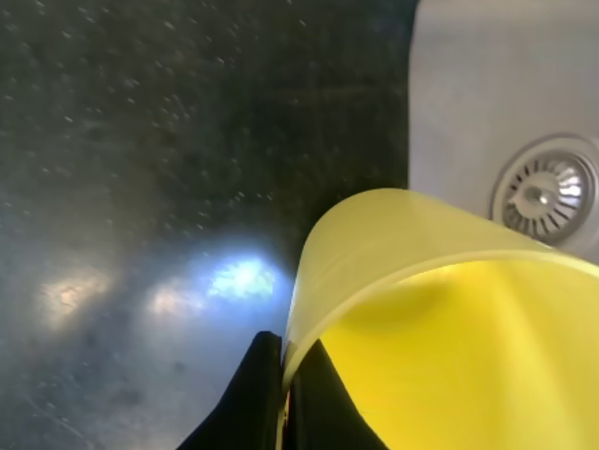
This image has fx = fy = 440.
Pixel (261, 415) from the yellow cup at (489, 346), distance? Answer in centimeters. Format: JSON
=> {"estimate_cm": 9.0}
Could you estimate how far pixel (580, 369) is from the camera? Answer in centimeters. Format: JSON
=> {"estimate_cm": 10.6}
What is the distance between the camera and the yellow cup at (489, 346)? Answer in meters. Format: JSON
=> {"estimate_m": 0.132}
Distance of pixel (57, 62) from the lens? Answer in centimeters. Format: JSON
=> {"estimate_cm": 13.4}
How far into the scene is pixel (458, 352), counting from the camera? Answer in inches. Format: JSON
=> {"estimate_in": 5.4}
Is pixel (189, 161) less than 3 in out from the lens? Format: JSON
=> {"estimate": false}
